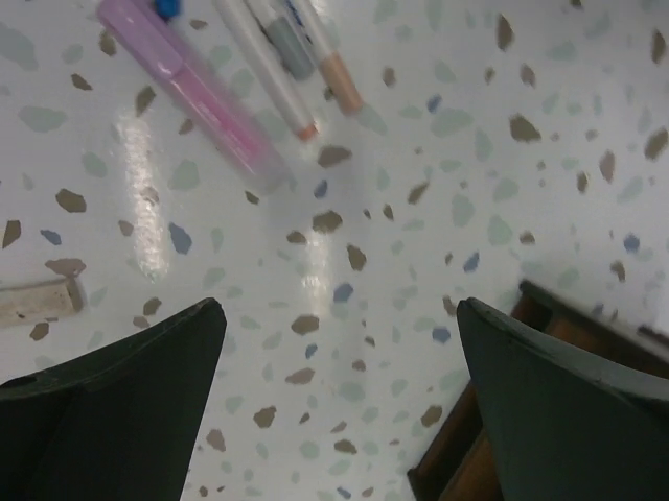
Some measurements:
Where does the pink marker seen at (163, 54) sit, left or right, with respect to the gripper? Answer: Left.
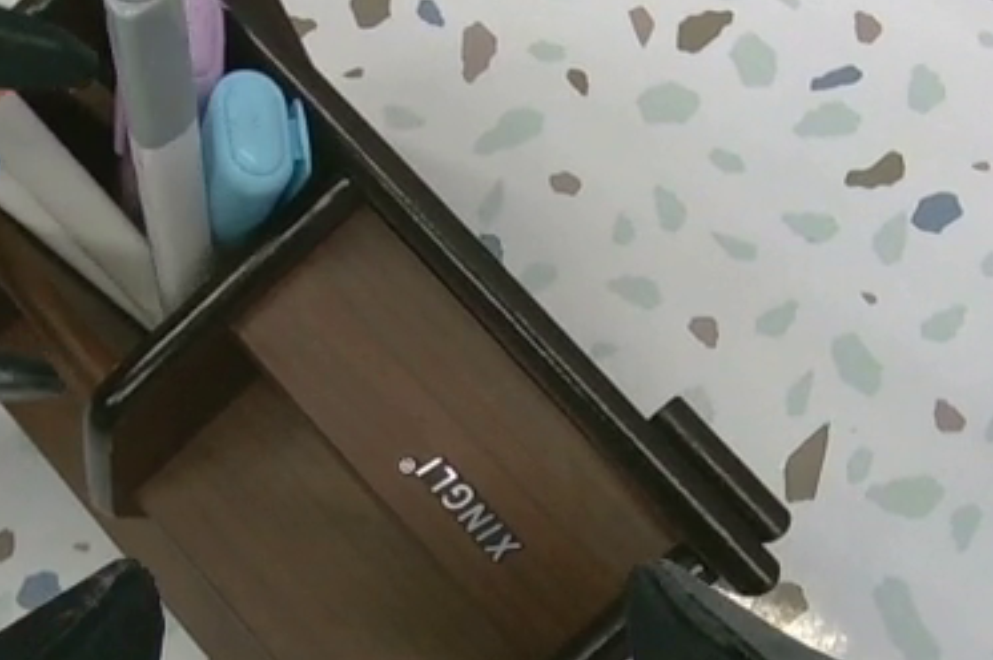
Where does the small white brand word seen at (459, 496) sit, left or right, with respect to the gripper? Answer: Right.
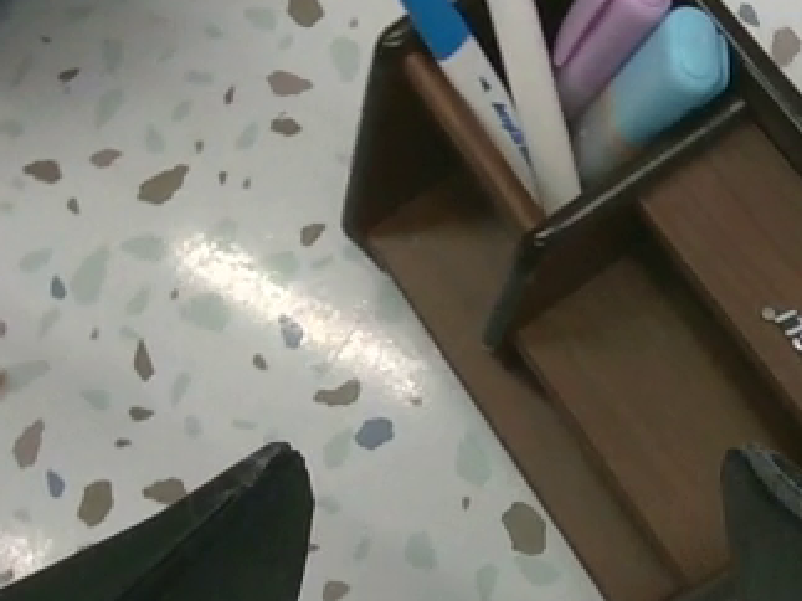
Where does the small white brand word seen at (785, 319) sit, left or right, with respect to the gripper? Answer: Right.
